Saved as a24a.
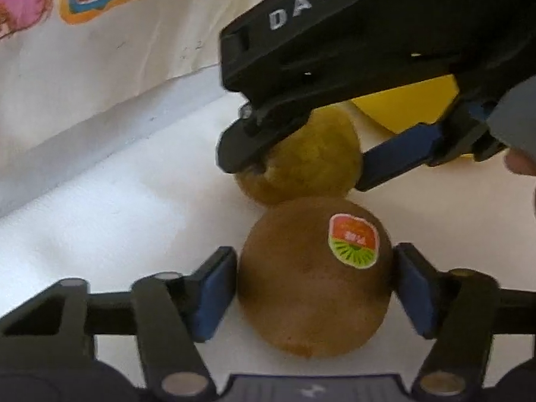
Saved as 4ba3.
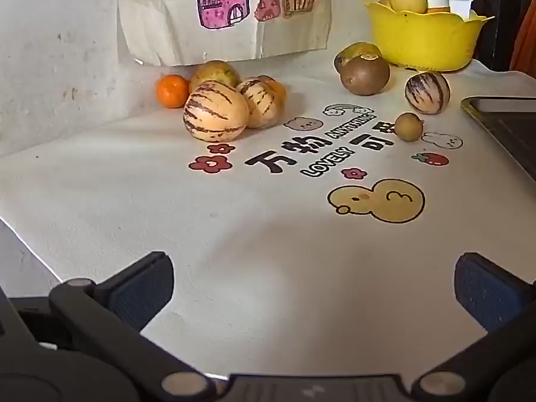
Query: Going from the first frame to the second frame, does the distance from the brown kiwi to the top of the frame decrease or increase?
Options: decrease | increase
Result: decrease
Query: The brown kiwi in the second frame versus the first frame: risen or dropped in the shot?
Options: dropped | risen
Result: risen
